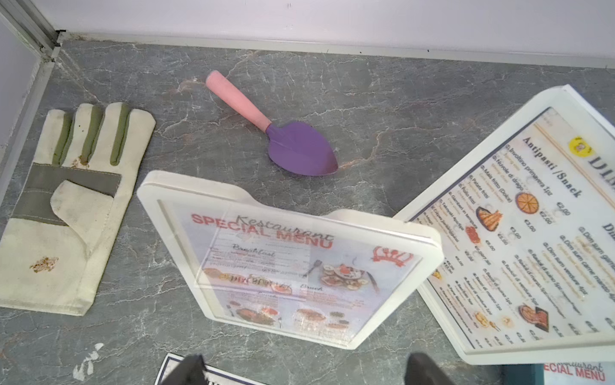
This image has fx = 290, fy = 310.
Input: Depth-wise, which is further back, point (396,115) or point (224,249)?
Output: point (396,115)
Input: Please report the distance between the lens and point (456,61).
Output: 0.483 m
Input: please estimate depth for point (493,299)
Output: 0.266 m
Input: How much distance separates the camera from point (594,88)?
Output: 0.480 m
